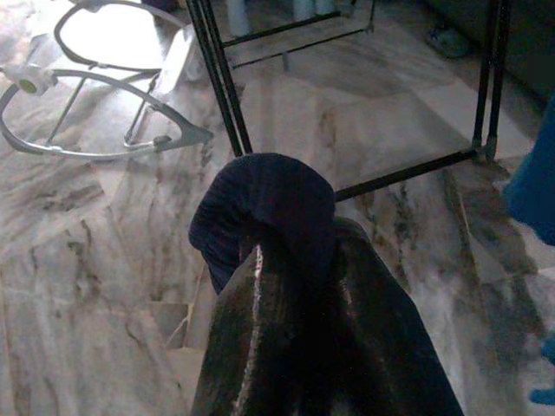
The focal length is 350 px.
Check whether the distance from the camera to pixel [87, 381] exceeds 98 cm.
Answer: No.
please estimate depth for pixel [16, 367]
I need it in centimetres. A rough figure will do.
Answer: 71
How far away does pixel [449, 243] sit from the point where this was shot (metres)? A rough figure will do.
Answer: 0.76
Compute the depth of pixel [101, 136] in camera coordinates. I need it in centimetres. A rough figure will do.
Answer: 107
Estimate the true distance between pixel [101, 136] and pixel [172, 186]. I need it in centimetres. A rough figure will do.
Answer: 34
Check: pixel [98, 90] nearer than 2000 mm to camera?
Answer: Yes.
